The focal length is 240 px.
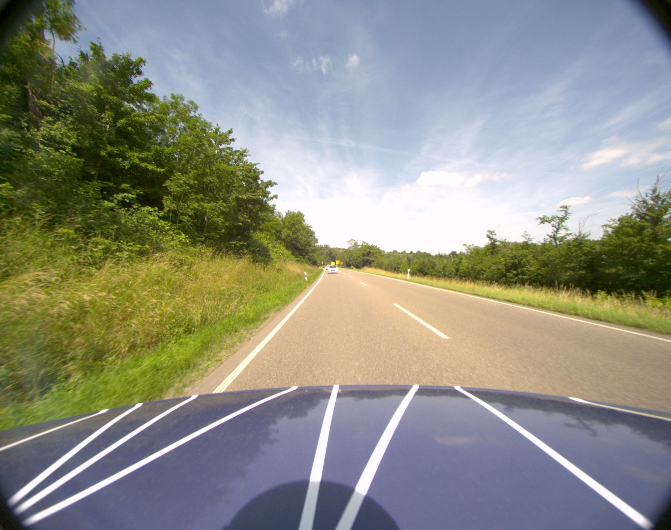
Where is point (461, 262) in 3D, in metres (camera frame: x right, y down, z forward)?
(18.16, -0.70, 34.22)

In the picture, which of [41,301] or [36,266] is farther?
[36,266]

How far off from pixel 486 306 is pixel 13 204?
14.1 metres

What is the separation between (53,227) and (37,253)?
49.5 inches

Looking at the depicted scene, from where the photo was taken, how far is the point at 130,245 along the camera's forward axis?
750cm

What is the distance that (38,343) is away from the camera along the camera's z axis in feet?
10.7

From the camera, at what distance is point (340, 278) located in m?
27.8

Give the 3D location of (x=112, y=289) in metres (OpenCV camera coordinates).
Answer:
(-4.86, 0.48, 5.10)

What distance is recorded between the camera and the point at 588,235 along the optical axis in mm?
17387

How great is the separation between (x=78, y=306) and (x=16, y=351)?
0.99 meters

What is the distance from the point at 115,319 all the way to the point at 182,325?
4.10 feet

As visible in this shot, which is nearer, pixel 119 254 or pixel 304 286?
pixel 119 254

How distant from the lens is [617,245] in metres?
14.6

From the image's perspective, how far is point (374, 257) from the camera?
62.8 metres

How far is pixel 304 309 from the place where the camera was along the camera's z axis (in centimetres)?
915

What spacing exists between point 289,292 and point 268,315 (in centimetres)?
550

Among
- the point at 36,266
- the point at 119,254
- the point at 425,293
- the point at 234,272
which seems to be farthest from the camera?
the point at 425,293

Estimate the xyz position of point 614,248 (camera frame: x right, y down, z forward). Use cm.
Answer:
(1737, -118, 1475)

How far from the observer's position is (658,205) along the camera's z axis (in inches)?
557

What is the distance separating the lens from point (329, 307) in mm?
9196

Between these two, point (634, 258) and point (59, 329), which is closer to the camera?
point (59, 329)

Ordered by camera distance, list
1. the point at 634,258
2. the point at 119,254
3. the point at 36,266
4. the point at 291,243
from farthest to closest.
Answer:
the point at 291,243 > the point at 634,258 > the point at 119,254 > the point at 36,266

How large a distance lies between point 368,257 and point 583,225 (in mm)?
45438
